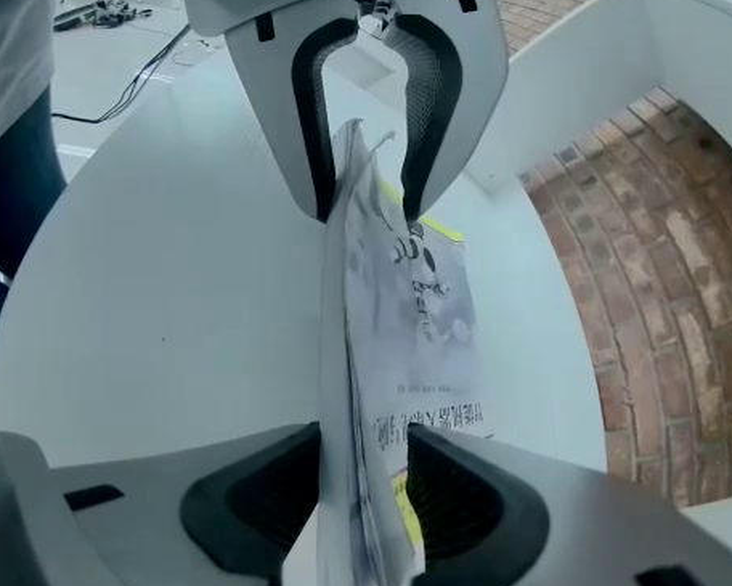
What's the depth to the surface at <204, 366>? 9.0 centimeters
camera to the surface at <429, 244> distance pls 22.1 centimeters
How far off is the surface at <204, 366> from the surface at <260, 309>? 3.8 centimeters
If I'm looking through this camera, how far away is the surface at <310, 114>? 8.0 centimeters
How far away does the surface at <482, 272> sit from the point where this was shot? 28.5 centimeters
Now find how far the surface at <254, 265> is from the surface at <482, 272>. 26.2 centimeters
